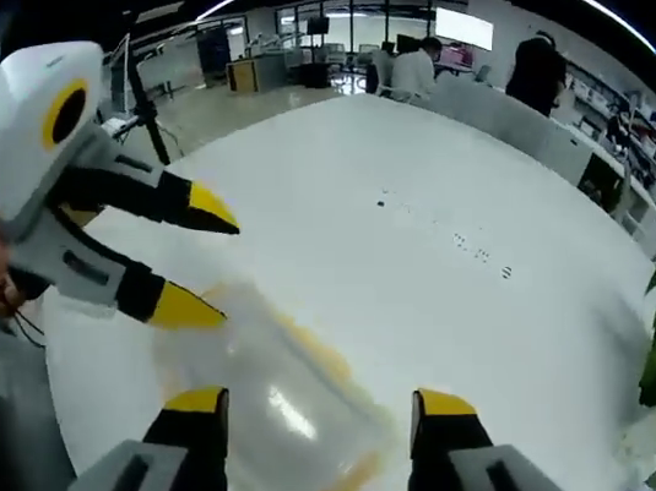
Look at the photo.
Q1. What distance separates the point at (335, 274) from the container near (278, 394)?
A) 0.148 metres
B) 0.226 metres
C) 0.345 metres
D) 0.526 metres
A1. A

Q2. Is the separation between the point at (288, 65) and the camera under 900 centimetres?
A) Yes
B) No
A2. A

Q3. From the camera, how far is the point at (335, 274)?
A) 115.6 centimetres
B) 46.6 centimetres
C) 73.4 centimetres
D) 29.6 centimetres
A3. D

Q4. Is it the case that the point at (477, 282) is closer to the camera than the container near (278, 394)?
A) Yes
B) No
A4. B

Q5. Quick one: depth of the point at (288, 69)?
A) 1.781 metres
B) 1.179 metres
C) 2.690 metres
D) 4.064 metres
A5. D

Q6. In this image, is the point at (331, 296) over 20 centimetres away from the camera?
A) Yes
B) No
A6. A

